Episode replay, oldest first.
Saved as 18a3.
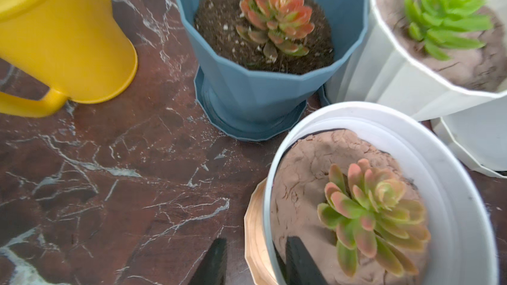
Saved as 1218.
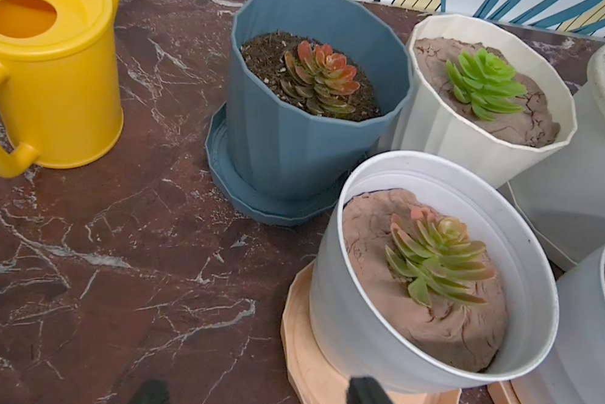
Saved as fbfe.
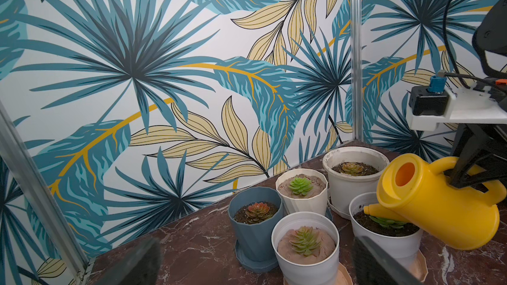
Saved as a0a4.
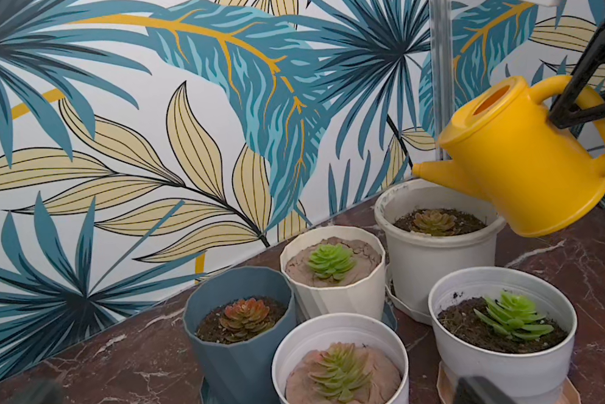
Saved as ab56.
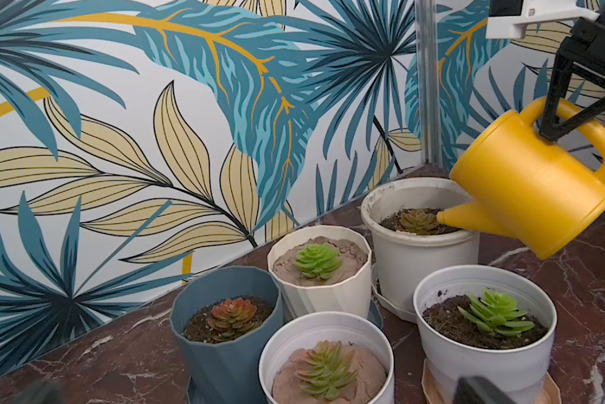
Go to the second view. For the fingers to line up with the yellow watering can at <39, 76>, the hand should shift 14.0 centimeters to the left.
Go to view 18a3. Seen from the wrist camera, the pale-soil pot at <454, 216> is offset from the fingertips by 12.2 centimeters to the right.
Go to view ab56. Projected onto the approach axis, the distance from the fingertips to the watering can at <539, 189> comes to 27.9 centimeters.
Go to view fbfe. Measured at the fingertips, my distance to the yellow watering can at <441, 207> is 33.4 centimeters.
